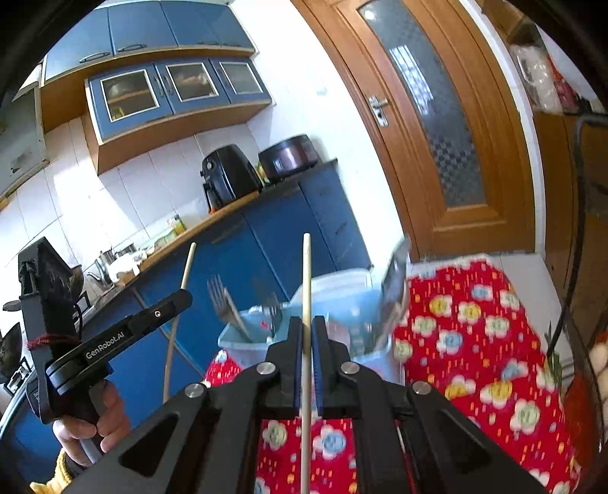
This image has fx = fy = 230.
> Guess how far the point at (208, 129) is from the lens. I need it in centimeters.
Somewhere near 119.1 cm.
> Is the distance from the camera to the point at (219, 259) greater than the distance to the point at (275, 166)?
no
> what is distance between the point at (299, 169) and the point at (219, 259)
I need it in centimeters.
Best guess: 70.0 cm.
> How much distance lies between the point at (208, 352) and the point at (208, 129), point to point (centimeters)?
127.5 cm or so.
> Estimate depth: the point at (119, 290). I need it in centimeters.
Roughly 46.8 cm from the viewpoint.
